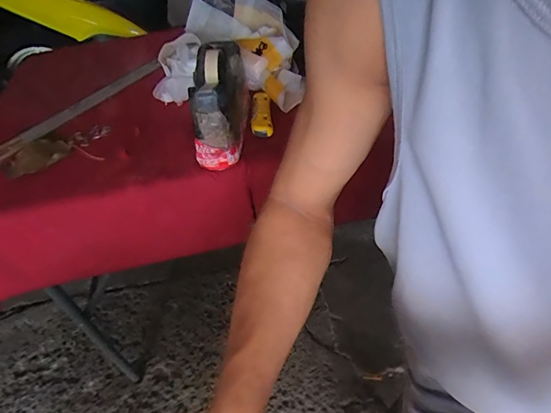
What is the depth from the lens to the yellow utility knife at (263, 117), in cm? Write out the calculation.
Edge pixels: (259, 91), (262, 137)
Real size across the line of sight ≈ 7.6 cm
Apparent size = √((262 − 259)² + (137 − 91)²) = 46 px
Focal length ≈ 390 px
Distance = focal length × real size / apparent size = 390 × 7.6 / 46 = 64.4 cm
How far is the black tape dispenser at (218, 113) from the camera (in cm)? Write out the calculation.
Edge pixels: (211, 42), (227, 168)
Real size across the line of sight ≈ 19.1 cm
Apparent size = √((227 − 211)² + (168 − 42)²) = 127 px
Distance = focal length × real size / apparent size = 390 × 19.1 / 127 = 58.7 cm
